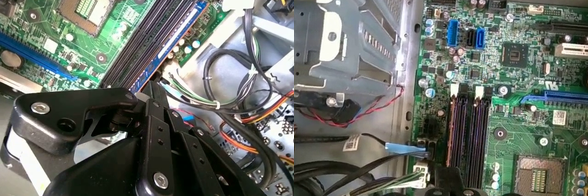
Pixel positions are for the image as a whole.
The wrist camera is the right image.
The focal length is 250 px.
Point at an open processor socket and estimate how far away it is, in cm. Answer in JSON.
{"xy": [536, 177], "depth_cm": 22.3}
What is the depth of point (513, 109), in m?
0.224
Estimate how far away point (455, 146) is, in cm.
22.0
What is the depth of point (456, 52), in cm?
22.3
